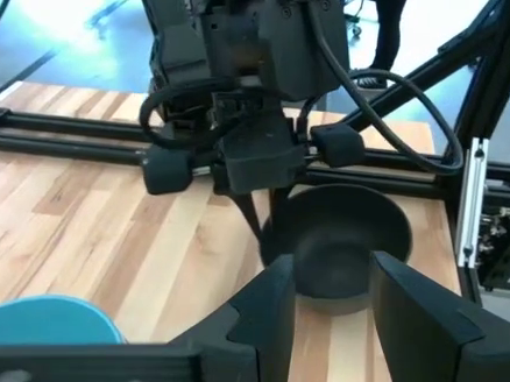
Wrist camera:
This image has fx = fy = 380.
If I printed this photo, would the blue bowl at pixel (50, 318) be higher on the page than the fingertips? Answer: No.
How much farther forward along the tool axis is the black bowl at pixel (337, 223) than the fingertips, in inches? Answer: 12.5 inches.
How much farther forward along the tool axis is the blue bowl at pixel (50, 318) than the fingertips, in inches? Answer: 5.0 inches.
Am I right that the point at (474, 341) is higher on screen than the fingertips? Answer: No.
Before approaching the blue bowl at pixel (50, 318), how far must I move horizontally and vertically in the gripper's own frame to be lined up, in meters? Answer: 0.186 meters left, 0.113 meters down.
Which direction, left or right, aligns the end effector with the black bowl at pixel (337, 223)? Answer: Right.
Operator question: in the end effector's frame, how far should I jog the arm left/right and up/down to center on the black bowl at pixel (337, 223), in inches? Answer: 1.5 inches right, 4.7 inches down.
